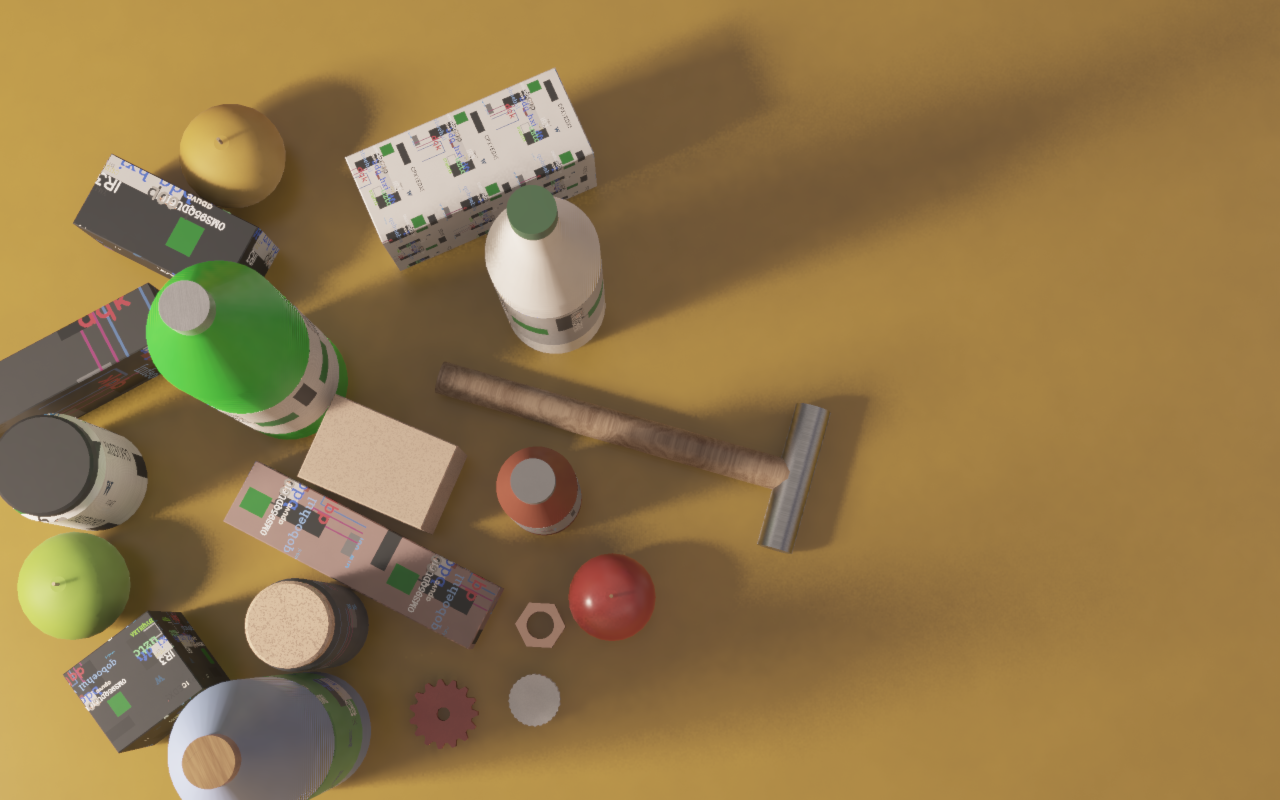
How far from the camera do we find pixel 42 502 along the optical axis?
1.18m

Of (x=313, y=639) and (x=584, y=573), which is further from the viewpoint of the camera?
(x=584, y=573)

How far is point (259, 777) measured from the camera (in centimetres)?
101.5

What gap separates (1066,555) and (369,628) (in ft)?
1.72

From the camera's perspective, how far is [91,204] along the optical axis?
126.0cm

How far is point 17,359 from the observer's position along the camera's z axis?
48.62 inches

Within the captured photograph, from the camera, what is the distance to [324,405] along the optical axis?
126.4 cm

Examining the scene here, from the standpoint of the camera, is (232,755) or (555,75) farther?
(555,75)

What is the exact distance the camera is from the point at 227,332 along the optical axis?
1044 millimetres

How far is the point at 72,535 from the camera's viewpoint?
125.3 centimetres

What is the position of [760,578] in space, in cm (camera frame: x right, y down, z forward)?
(9.0, 13.4, 130.0)

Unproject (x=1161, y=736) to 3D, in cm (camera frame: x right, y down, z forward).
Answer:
(38.6, 24.9, 128.5)

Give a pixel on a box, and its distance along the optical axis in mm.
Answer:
(383, 464), 1240 mm

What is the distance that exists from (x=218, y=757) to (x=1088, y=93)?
823mm

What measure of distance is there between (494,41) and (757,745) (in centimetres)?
57.7

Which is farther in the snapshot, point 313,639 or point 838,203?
point 838,203

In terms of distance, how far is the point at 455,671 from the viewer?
1291 millimetres

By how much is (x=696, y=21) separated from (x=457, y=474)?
1.312 feet

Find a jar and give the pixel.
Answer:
[306,625]
